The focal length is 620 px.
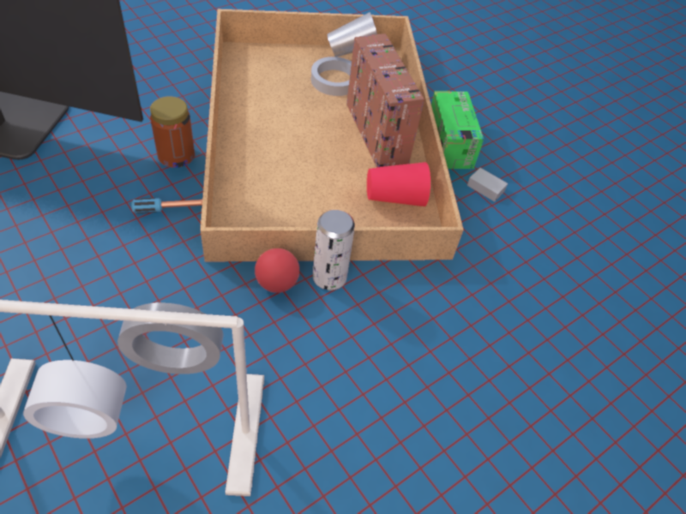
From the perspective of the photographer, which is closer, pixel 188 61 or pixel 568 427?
pixel 568 427

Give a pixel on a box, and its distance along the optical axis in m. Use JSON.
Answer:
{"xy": [457, 128], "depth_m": 1.121}

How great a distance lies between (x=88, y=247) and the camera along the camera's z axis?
3.206 ft

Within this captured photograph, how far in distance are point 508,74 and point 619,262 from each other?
0.52 m

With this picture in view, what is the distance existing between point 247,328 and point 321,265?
14.2 centimetres

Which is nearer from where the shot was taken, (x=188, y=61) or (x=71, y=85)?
(x=71, y=85)

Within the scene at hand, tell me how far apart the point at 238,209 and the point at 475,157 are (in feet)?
1.45

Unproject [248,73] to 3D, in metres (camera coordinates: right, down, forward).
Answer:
(-0.194, -0.377, 1.281)

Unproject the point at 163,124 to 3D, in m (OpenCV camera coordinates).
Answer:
(-0.294, -0.217, 1.021)

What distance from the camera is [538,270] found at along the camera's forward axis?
103.0 centimetres

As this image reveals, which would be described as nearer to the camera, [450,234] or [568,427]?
[568,427]

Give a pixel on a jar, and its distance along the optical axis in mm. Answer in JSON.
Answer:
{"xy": [172, 131], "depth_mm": 1030}

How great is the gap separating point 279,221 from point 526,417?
0.49m

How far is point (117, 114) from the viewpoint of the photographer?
1.05 m

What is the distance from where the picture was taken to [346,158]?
1.15 m

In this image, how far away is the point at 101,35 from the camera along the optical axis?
3.069 ft

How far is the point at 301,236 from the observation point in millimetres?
950

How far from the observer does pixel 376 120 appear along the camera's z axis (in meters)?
1.10

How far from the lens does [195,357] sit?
0.68m

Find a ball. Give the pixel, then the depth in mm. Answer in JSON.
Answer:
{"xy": [277, 270], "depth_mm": 908}
